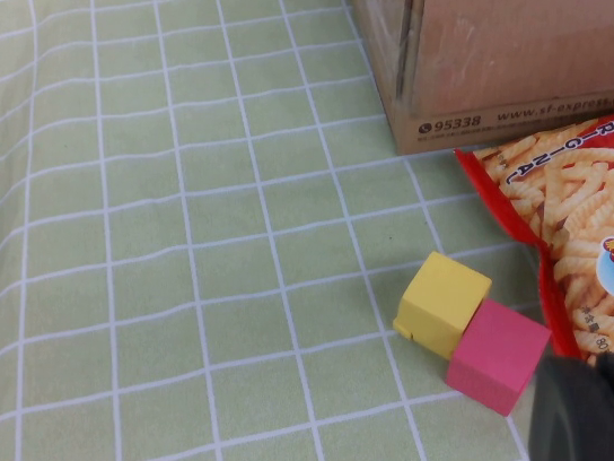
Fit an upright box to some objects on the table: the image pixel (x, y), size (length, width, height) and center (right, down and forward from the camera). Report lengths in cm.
- yellow block: [443, 298], [3.8, 3.4, 3.5], [7.1, 4.2, 35.8] cm

